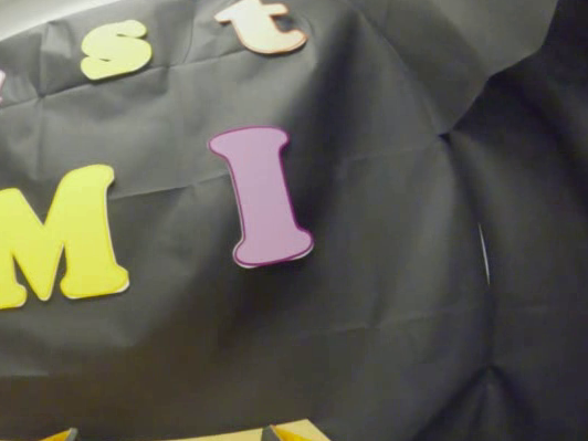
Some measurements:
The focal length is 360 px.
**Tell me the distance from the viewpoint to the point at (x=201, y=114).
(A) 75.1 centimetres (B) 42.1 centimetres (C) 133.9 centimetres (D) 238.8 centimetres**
(A)

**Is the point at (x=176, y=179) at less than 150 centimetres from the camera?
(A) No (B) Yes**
(B)

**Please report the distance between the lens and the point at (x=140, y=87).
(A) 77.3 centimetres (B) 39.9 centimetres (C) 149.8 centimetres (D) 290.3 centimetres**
(A)

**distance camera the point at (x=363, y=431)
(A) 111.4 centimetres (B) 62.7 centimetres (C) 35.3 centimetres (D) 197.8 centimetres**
(B)

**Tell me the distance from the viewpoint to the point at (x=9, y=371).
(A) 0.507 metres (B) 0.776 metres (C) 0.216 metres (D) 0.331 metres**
(A)

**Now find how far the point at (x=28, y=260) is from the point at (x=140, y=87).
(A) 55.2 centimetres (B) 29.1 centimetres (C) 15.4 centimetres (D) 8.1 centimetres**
(A)

